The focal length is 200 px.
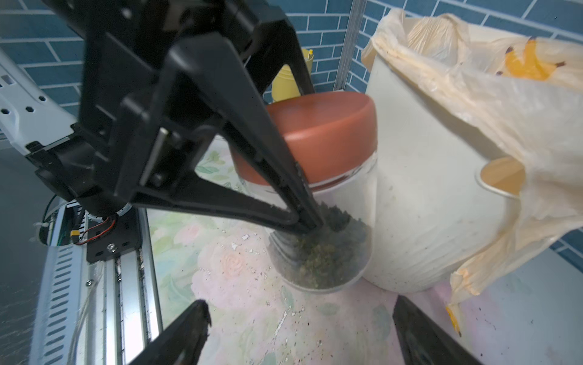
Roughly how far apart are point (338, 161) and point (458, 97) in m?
0.107

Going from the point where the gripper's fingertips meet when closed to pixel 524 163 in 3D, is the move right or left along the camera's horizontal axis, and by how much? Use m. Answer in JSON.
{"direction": "right", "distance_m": 0.139}

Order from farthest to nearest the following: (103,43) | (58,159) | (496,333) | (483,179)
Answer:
(496,333) → (58,159) → (483,179) → (103,43)

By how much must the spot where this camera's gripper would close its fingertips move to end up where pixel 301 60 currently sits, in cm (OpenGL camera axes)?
(0.4, 13.3, -4.5)

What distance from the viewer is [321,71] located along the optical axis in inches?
30.64

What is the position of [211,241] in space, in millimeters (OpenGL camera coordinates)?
(-147, -87, -363)

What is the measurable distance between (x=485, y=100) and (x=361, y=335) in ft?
1.008

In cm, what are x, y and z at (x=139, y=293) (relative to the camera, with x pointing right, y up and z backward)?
(-22.9, -14.3, -30.2)

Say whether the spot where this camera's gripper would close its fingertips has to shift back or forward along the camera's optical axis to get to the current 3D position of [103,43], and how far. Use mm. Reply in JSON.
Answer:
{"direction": "back", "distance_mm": 32}

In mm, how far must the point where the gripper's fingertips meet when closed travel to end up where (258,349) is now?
242

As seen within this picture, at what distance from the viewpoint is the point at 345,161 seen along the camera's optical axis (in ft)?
0.292

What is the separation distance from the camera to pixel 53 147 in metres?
0.260

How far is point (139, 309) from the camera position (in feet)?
0.949

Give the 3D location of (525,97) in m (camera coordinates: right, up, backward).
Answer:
(0.131, 0.049, -0.116)

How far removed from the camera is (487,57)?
279 millimetres

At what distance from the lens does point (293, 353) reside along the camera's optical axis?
0.279 m

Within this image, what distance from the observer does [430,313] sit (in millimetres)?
330

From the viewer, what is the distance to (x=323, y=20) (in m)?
0.659

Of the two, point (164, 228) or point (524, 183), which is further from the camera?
point (164, 228)

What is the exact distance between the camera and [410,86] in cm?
16.7

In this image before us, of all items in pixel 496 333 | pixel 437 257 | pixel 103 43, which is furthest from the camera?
pixel 496 333

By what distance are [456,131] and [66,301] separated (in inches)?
19.44

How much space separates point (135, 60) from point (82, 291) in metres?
0.386

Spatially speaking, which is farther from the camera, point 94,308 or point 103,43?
point 94,308

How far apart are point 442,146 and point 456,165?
0.058 ft

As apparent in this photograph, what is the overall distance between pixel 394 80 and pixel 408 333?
182 mm

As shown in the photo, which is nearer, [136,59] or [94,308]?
[136,59]
